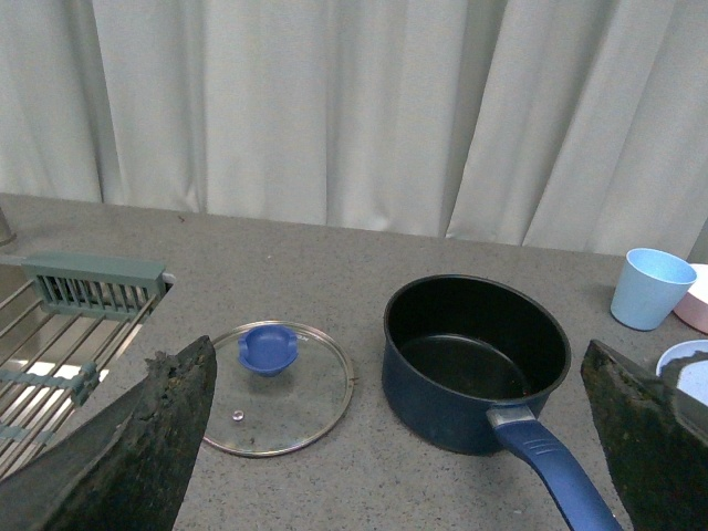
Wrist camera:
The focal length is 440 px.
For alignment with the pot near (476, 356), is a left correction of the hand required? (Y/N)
N
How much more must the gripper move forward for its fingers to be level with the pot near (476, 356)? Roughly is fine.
Roughly 30 cm.
